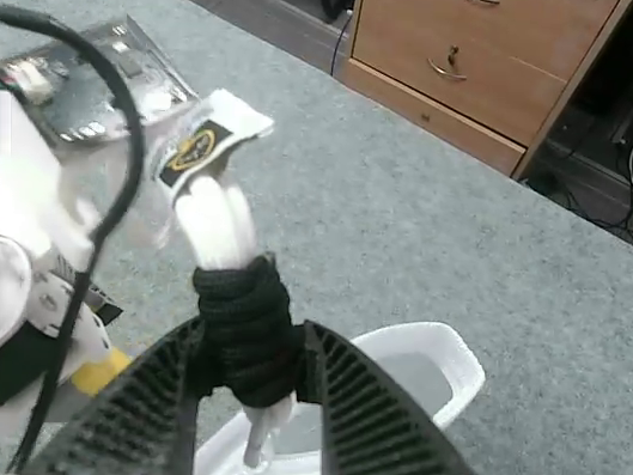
Of the surface at x=378, y=13 and the surface at x=594, y=293, nearest the camera position is the surface at x=594, y=293.
In camera coordinates, the surface at x=299, y=14 has a depth of 1.667 m.
The distance from the surface at x=594, y=293 to the surface at x=554, y=391 is 0.098 m.
Of the surface at x=554, y=391 and the surface at x=275, y=121, the one nearer the lens is the surface at x=554, y=391.
In this image, the depth of the surface at x=522, y=119 is roughly 1.149 m.
The distance between the camera and the surface at x=519, y=73 comes out to 1.089 m.
The surface at x=522, y=119 and the surface at x=299, y=14 sit about 0.825 m from each other.
